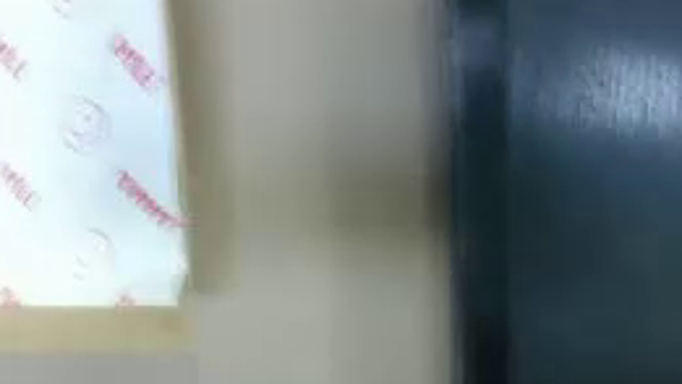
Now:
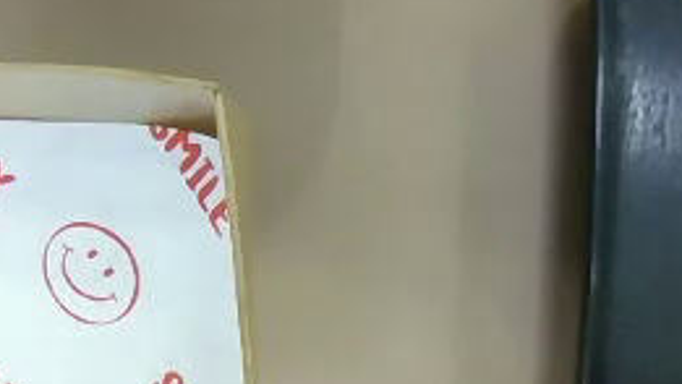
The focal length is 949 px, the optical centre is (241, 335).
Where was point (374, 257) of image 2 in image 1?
[231, 199]
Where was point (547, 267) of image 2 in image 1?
[430, 212]
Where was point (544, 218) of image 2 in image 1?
[423, 154]
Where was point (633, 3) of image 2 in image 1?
out of view
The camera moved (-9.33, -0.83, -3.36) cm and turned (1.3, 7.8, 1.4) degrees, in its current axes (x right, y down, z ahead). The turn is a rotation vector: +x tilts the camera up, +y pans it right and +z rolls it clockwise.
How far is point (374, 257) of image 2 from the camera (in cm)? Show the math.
Match in image 1: (231, 199)
Lens distortion: small
Without the rotation = (231, 199) rotated by (-1.3, -7.8, -1.4) degrees = (98, 221)
Disparity in x = 98 - 374 = -276 px
Pixels from centre = 98 - 241 = -143 px
Depth = (focal length * move right - pixels from centre * move ahead) / disparity = (949 * (-9.33) - (-143) * (-3.36)) / (-276) = (-8854.17 - 480.48) / (-276) = -9334.65 / (-276) = 33.8 cm
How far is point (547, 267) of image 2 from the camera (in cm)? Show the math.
Match in image 1: (430, 212)
Lens distortion: too large to triangulate
Estimated depth: about 33.3 cm
